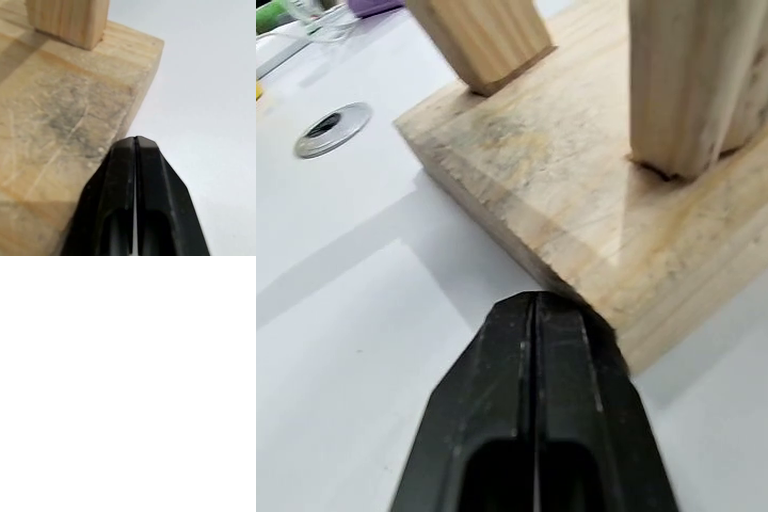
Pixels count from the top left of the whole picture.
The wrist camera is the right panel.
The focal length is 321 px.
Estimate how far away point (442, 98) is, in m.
0.150
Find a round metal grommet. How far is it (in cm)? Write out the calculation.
Pixel: (333, 129)
Edge pixels: (296, 155), (368, 107)
Size in the image = √((368 − 296)² + (155 − 107)²) = 87 px
Actual size ≈ 6.0 cm
Distance from the camera = focal length × actual size ÷ size in the image = 321 × 6.0 ÷ 87 = 22.1 cm
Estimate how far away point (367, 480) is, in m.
0.087
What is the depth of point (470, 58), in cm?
12.6
